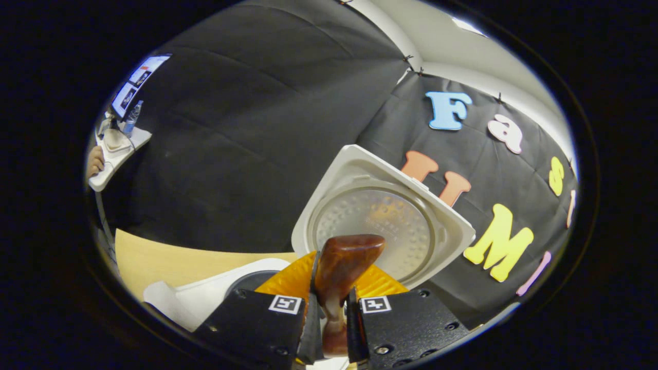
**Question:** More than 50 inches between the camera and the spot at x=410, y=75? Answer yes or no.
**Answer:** no

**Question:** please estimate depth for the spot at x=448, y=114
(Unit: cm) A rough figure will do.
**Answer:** 61 centimeters

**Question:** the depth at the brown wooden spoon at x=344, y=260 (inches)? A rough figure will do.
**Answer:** 3 inches

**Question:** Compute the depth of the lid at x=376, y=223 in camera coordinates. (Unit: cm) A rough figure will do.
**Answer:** 20 centimeters

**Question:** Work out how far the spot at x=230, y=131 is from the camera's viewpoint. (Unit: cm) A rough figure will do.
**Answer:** 58 centimeters

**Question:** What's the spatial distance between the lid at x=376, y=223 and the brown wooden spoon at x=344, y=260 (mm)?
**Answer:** 141 millimeters

